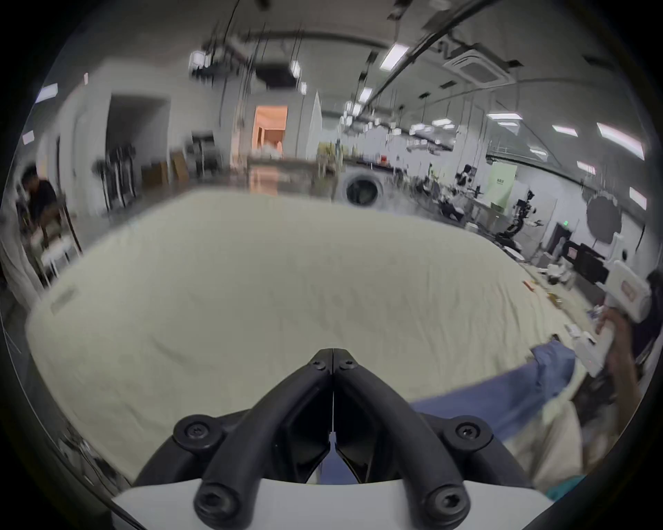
The surface at 424,210 vs the surface at 364,192: is the first one nearer the camera? (Y/N) -> N
What's the depth to the surface at 269,336? Use cm. Round it. -> around 28 cm
how much further back is the surface at 238,213 compared to the surface at 378,364
Use cm. Round it. -> around 40 cm
